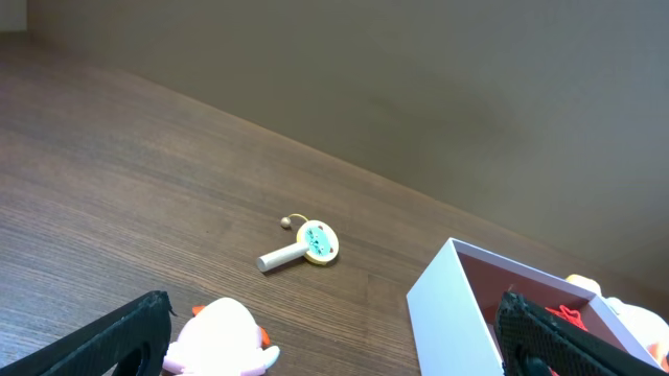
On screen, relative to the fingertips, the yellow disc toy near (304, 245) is higher.
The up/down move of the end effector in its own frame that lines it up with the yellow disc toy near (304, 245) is 13.9 centimetres down.
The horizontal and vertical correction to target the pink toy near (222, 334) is 7.1 centimetres to the left and 10.4 centimetres down.
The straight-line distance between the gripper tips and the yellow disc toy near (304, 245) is 26.5 centimetres.
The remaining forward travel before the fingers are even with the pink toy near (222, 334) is 8.0 centimetres.
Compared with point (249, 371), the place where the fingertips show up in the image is higher.
